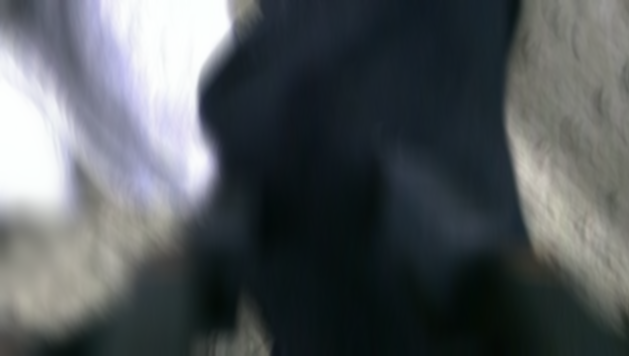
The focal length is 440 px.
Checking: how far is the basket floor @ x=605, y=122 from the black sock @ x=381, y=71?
about 7.9cm
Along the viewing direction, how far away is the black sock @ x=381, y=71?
about 9.0cm
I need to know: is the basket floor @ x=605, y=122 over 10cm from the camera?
yes
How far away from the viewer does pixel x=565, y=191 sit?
about 13.3cm
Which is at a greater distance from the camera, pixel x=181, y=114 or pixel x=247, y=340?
pixel x=247, y=340
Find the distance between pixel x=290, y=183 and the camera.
about 9.5cm
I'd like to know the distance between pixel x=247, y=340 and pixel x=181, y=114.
about 7.0cm
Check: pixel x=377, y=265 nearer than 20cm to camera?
yes
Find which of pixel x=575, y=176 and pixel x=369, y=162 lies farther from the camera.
pixel x=575, y=176
